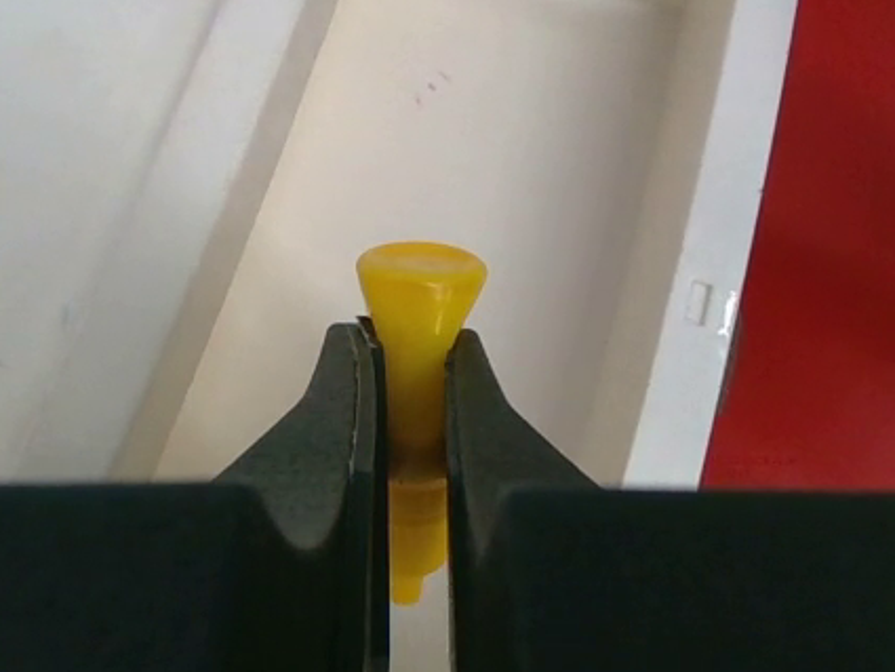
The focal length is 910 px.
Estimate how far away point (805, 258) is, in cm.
38.3
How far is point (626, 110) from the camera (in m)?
0.267
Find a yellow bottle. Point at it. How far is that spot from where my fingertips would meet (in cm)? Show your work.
Where the fingertips would meet: pixel (418, 339), depth ≈ 14.9 cm
Yellow bottle: pixel (418, 277), depth ≈ 13.2 cm
Ahead = object depth - fingertip depth = 13.2 - 14.9 = -1.7 cm
Right of the fingertips ≈ 0.0 cm
Down from the fingertips ≈ -1.1 cm
Total distance = sqrt(ahead^2 + right^2 + down^2) = sqrt((-1.7)^2 + 0.0^2 + (-1.1)^2) = 2.0 cm
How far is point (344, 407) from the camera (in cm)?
10.4
